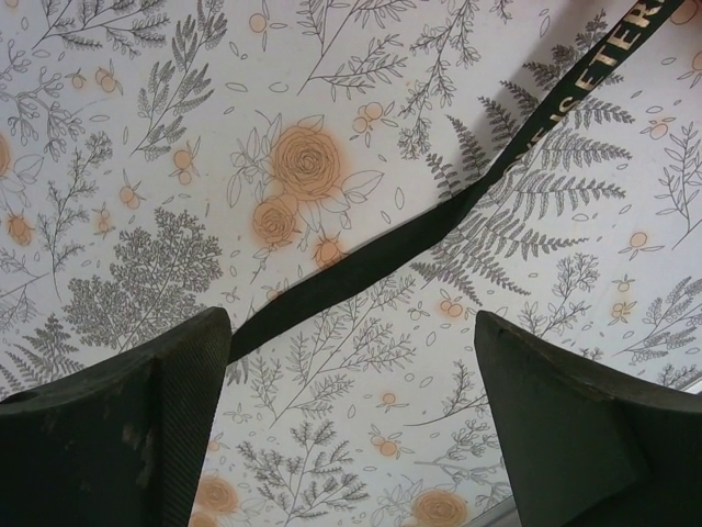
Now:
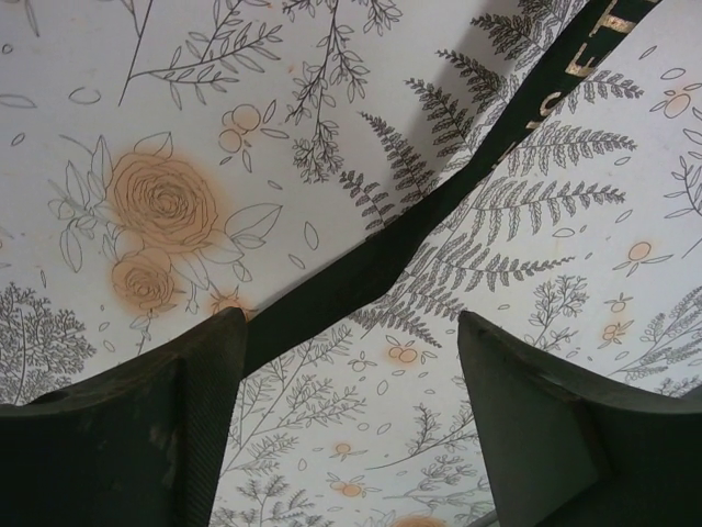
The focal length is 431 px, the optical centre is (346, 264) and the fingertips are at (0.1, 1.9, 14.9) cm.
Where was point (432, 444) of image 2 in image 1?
[465, 405]
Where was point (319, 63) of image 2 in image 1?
[426, 81]
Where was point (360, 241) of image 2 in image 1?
[432, 206]
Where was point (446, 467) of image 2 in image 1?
[474, 434]
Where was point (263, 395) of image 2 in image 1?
[336, 333]
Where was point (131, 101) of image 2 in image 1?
[305, 93]
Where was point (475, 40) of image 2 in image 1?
[524, 76]
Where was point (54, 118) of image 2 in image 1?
[255, 99]
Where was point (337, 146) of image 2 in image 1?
[428, 136]
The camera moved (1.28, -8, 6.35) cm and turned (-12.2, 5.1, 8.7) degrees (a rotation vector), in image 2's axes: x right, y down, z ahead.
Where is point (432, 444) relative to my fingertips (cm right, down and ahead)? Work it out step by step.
Match in image 1: (465, 405)
Lens distortion: small
With the camera's turn undone = (465, 405) rotated by (12.2, -5.1, -8.7) degrees = (433, 292)
Parallax in y = 292 - 444 = -152 px
Pixels from centre = 292 - 264 = 28 px
Depth = (focal length * move down - pixels from centre * move ahead) / parallax = (431 * (-8) - 28 * 6.35) / (-152) = (-3448 - 177.8) / (-152) = -3625.8 / (-152) = 23.9 cm
Right of the camera = (x - centre x) * depth / focal length = (432 - 346) * 23.9 / 431 = 4.8 cm
Down from the camera = (y - centre y) * depth / focal length = (444 - 264) * 23.9 / 431 = 10.0 cm
From the fingertips = (right, down, depth) - fingertips = (4.8, 10.0, 23.9) - (0.1, 1.9, 14.9) = (4.7, 8.1, 9.0) cm
Between the fingers? no
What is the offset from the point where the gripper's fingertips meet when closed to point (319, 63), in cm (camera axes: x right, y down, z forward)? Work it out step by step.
Match in image 1: (426, 81)
Lens distortion: small
With the camera's turn undone = (426, 81) rotated by (12.2, -5.1, -8.7) degrees = (355, -46)
Parallax in y = -46 - 63 = -109 px
Pixels from centre = -46 - 264 = -310 px
Depth = (focal length * move down - pixels from centre * move ahead) / parallax = (431 * (-8) - (-310) * 6.35) / (-109) = (-3448 - (-1968.5)) / (-109) = -1479.5 / (-109) = 13.6 cm
Right of the camera = (x - centre x) * depth / focal length = (319 - 346) * 13.6 / 431 = -0.9 cm
Down from the camera = (y - centre y) * depth / focal length = (63 - 264) * 13.6 / 431 = -6.3 cm
From the fingertips = (right, down, depth) - fingertips = (-0.9, -6.3, 13.6) - (0.1, 1.9, 14.9) = (-1.0, -8.2, -1.3) cm
Between the fingers? no
